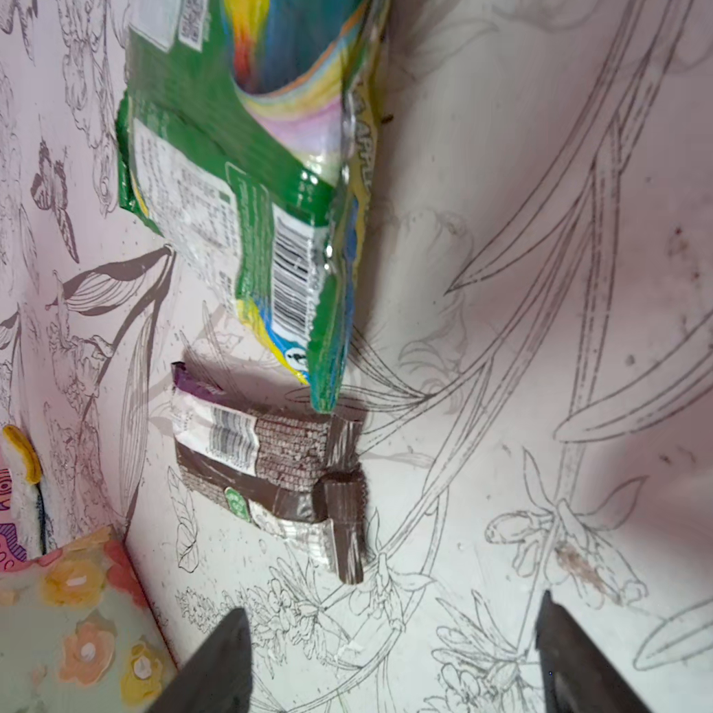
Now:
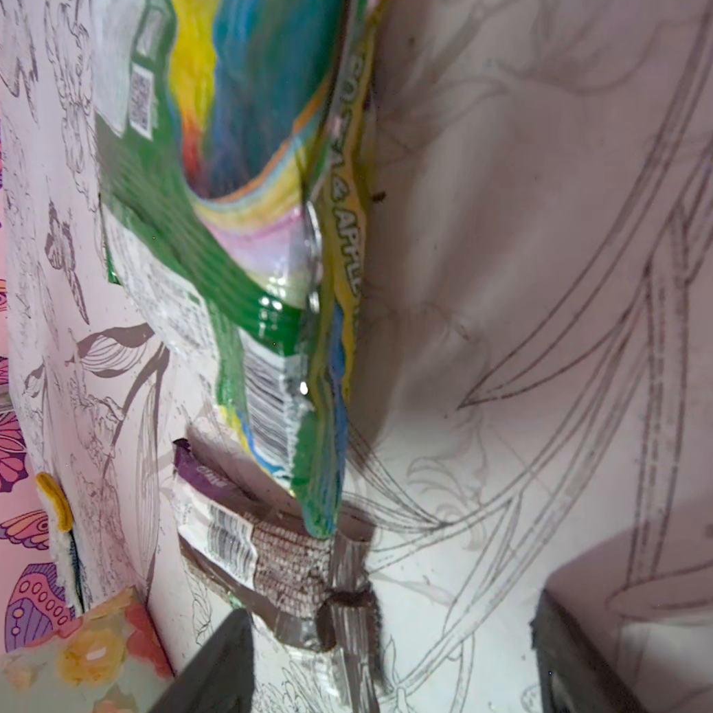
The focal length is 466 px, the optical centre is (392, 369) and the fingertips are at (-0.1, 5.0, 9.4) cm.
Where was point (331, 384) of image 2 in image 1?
[345, 263]
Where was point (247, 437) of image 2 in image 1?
[265, 321]
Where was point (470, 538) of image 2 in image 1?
[450, 403]
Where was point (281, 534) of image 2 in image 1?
[283, 422]
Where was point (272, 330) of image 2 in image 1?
[307, 202]
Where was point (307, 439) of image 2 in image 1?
[326, 302]
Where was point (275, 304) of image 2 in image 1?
[312, 179]
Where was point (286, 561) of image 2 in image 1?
[287, 443]
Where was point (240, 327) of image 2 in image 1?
[276, 205]
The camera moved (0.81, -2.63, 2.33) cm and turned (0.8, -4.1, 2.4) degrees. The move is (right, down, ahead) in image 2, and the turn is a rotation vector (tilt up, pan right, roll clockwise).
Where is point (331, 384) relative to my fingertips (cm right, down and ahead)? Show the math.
In image 1: (345, 263)
Lens distortion: small
Without the rotation = (345, 263) rotated by (-0.8, 4.1, -2.4) degrees = (374, 272)
Disparity in y = 272 − 384 = -112 px
Pixels from centre = 272 − 369 = -97 px
Depth = (focal length × move down − pixels from centre × move ahead) / disparity = (466 × (-2.63) − (-97) × 2.33) / (-112) = (-1225.58 − (-226.01)) / (-112) = -999.57 / (-112) = 8.9 cm
Right of the camera = (x − centre x) × depth / focal length = (331 − 392) × 8.9 / 466 = -1.2 cm
Down from the camera = (y − centre y) × depth / focal length = (384 − 369) × 8.9 / 466 = 0.3 cm
Offset = (right, down, depth) − fingertips = (-1.2, 0.3, 8.9) − (-0.1, 5.0, 9.4) = (-1.1, -4.7, -0.5) cm
Between the fingers? no
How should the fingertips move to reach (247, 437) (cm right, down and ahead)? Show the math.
In image 1: (265, 321)
Lens distortion: small
Without the rotation = (265, 321) rotated by (-0.8, 4.1, -2.4) degrees = (299, 333)
Disparity in y = 333 − 437 = -104 px
Pixels from centre = 333 − 369 = -36 px
Depth = (focal length × move down − pixels from centre × move ahead) / disparity = (466 × (-2.63) − (-36) × 2.33) / (-104) = (-1225.58 − (-83.88)) / (-104) = -1141.7 / (-104) = 11.0 cm
Right of the camera = (x − centre x) × depth / focal length = (247 − 392) × 11.0 / 466 = -3.4 cm
Down from the camera = (y − centre y) × depth / focal length = (437 − 369) × 11.0 / 466 = 1.6 cm
Offset = (right, down, depth) − fingertips = (-3.4, 1.6, 11.0) − (-0.1, 5.0, 9.4) = (-3.3, -3.4, 1.6) cm
Between the fingers? no
